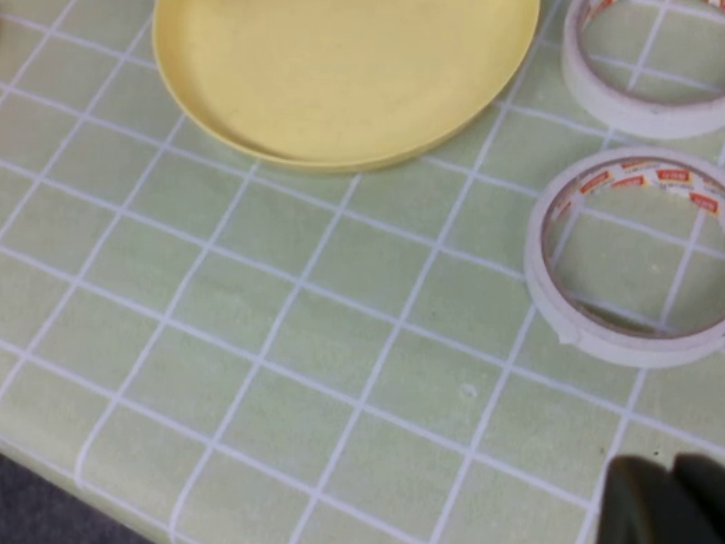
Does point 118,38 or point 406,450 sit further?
point 118,38

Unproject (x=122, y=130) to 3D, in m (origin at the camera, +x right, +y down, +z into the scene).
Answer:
(-0.109, -0.064, 0.376)

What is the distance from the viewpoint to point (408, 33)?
38.2cm

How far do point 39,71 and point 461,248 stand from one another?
21.8cm

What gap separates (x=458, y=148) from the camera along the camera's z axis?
1.218 feet

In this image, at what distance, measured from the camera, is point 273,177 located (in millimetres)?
362

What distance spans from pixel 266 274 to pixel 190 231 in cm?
4.0

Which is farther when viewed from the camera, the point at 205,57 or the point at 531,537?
the point at 205,57

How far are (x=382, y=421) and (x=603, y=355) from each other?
88 mm

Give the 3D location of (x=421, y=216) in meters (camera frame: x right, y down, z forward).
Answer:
(0.025, -0.024, 0.355)

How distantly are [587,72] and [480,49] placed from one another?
4.7cm

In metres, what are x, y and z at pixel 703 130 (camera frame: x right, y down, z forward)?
(0.145, -0.060, 0.366)

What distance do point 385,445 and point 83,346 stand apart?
0.431ft

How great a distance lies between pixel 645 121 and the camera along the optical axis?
36.2cm

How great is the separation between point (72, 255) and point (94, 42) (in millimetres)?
112

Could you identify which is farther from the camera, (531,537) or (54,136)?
(54,136)

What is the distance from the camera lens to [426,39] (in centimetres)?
38.0

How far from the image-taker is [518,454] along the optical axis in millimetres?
309

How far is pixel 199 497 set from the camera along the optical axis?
312mm

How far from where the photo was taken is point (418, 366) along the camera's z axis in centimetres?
32.5

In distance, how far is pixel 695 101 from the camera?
35.6cm
